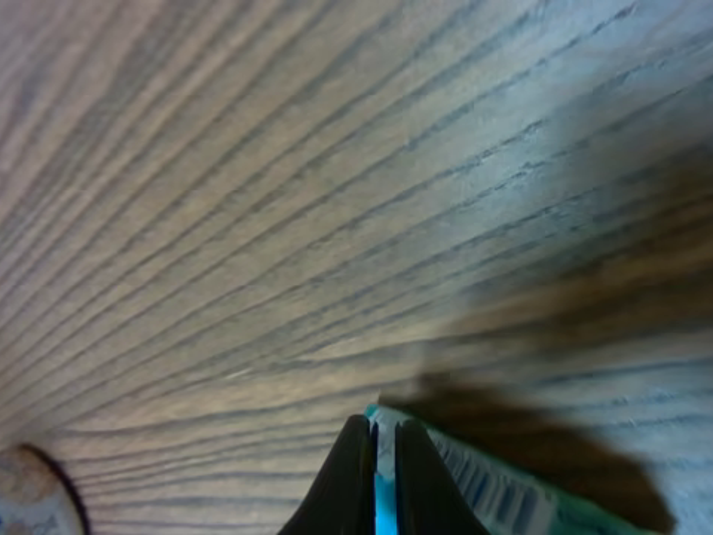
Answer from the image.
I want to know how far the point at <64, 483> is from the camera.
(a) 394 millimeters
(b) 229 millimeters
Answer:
(b)
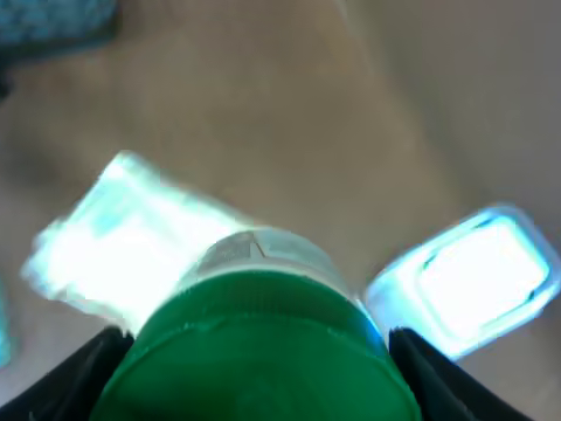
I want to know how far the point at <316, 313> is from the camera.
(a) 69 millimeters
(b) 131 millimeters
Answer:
(a)
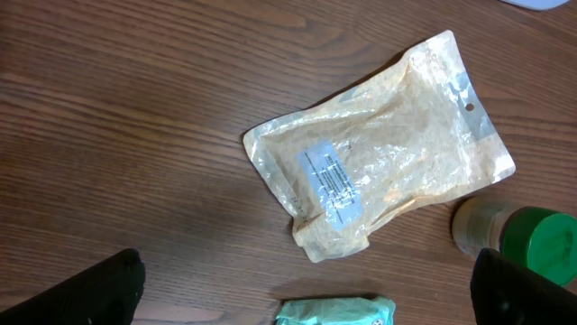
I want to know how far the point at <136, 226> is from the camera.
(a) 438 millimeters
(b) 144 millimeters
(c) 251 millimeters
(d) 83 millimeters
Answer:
(c)
